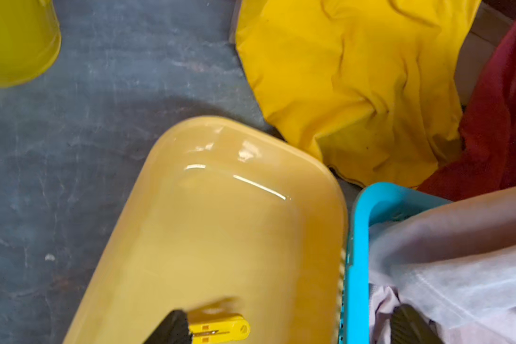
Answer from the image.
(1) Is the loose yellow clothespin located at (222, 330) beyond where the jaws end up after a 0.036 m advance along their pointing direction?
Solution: Yes.
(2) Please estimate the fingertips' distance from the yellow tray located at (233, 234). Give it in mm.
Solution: 196 mm, roughly.
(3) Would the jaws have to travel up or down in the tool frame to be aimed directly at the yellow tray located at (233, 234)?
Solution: In the gripper frame, the vertical direction toward the yellow tray located at (233, 234) is down.
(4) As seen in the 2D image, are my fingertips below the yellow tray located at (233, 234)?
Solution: Yes.
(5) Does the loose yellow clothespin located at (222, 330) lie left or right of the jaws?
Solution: Easy: left.
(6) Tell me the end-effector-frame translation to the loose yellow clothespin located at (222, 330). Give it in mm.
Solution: You'd move 51 mm left, 135 mm down and 89 mm forward.
